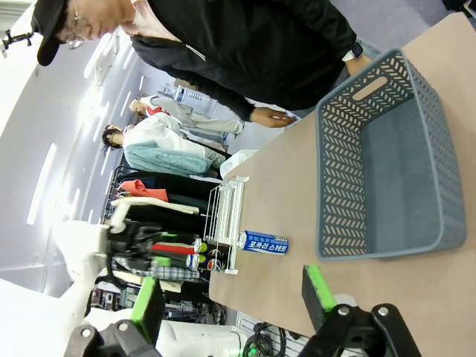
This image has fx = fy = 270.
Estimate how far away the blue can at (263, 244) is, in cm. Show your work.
True size ≈ 5.3 cm
Edge pixels: (262, 252), (265, 233)
Apparent size = √((265 − 262)² + (252 − 233)²) = 19 px
Distance from the camera = focal length × true size ÷ apparent size = 270 × 5.3 ÷ 19 = 75.3 cm
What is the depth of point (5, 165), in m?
1.853
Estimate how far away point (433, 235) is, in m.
0.341
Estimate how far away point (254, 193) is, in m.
1.012
